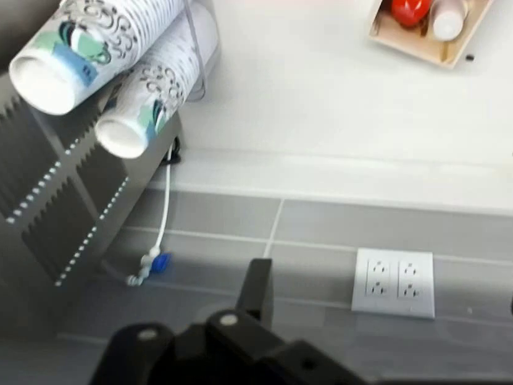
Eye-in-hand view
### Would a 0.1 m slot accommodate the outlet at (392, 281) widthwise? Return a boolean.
False

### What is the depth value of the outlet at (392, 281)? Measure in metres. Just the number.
0.740

